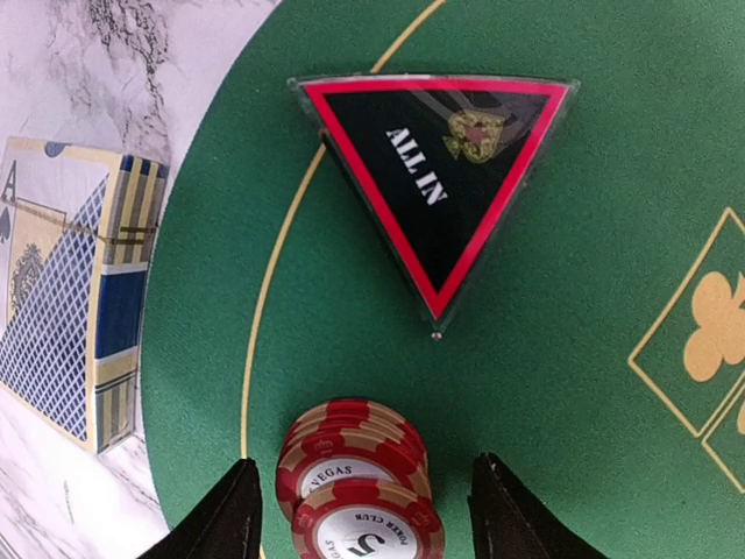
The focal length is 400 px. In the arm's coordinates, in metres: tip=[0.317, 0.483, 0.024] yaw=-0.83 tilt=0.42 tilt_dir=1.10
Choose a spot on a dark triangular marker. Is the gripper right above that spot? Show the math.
Dark triangular marker: pixel (438, 150)
Going straight down, the gripper lands at: (367, 480)
Offset right in the picture: about 0.016 m
Offset up in the picture: about 0.079 m
Picture right, in the arm's axes = (cos(yaw), sin(yaw)) = (cos(-0.83), sin(-0.83)) = (0.675, -0.738)
Picture up, in the arm's axes = (-sin(yaw), cos(yaw)) = (0.738, 0.675)
Move = offset right * picture right + offset up * picture up = 0.016 * (0.675, -0.738) + 0.079 * (0.738, 0.675) = (0.069, 0.042) m
New position = tip + move = (0.317, 0.483) + (0.069, 0.042) = (0.386, 0.525) m
Length of the move = sqrt(0.069^2 + 0.042^2) = 0.081 m
Lined up (within 0.02 m)? 0.081 >= 0.02, so no
